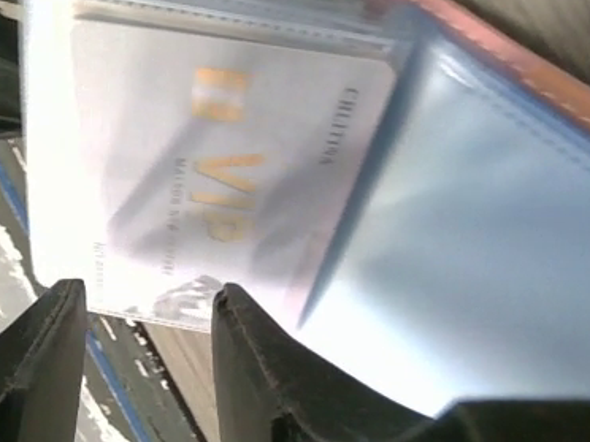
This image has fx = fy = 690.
distance from camera to the spot at (441, 262)?

About 129 millimetres.

The spot at (235, 124) to the spot at (471, 393), how far?

Approximately 69 millimetres.

Pick the nearer of the spot at (235, 124) and the spot at (294, 259).

Should be the spot at (235, 124).

I'm checking: the spot at (471, 393) further than 73 millimetres from the camera?

yes

